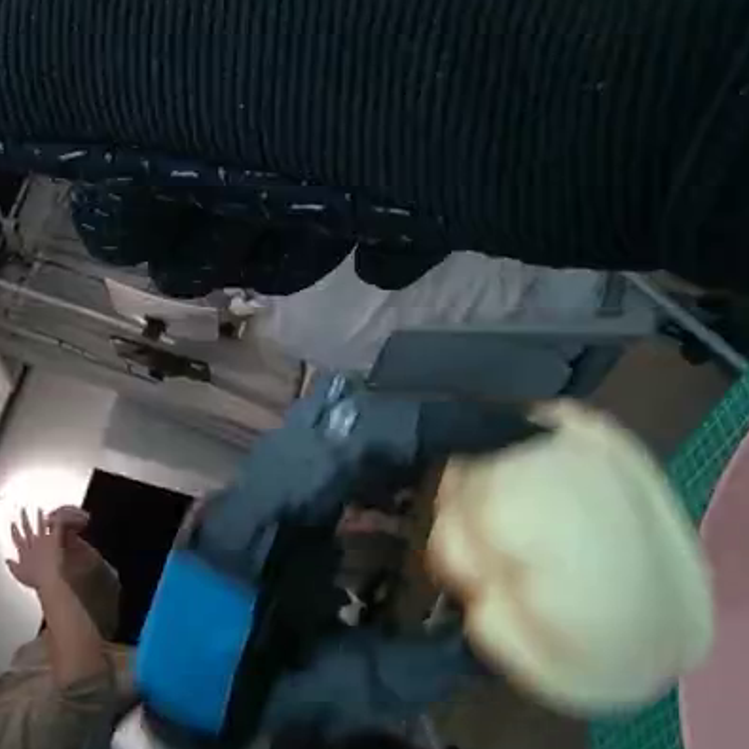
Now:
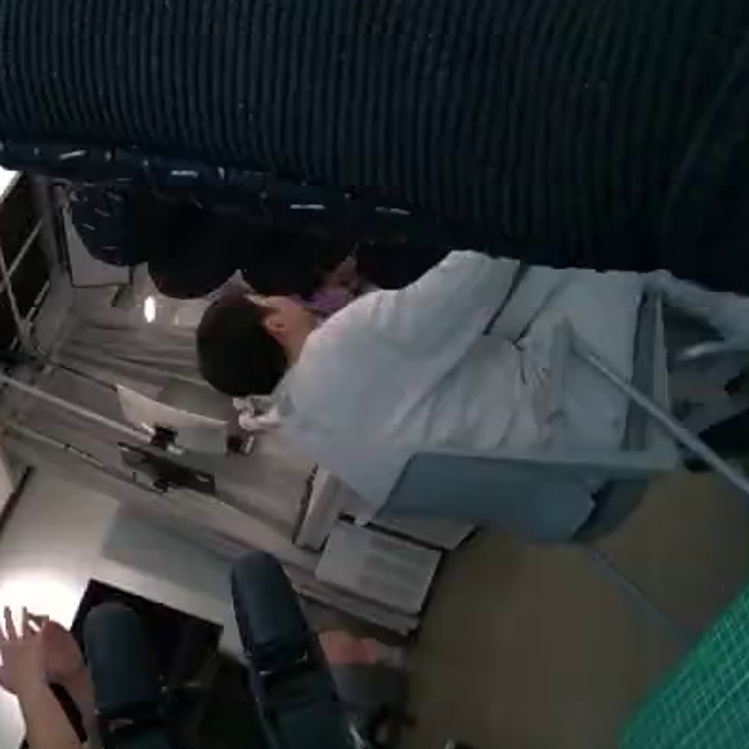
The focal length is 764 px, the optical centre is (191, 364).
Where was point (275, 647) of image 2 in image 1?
moved
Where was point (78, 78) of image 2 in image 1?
on the gripper
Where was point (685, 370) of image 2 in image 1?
hidden
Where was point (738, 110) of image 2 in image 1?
on the gripper
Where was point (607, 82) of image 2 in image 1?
on the gripper
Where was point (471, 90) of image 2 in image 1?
on the gripper
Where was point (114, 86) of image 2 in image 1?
on the gripper
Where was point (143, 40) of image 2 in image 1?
on the gripper
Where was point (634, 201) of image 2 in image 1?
on the gripper
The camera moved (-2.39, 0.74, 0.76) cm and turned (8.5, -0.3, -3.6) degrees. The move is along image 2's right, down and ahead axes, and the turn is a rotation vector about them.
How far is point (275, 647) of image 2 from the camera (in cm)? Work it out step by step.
Match in image 1: it moved, so can't triangulate
Depth: about 12.4 cm
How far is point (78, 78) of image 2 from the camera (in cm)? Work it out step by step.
Match in image 1: it moves with the camera, so can't triangulate
Depth: about 6.7 cm
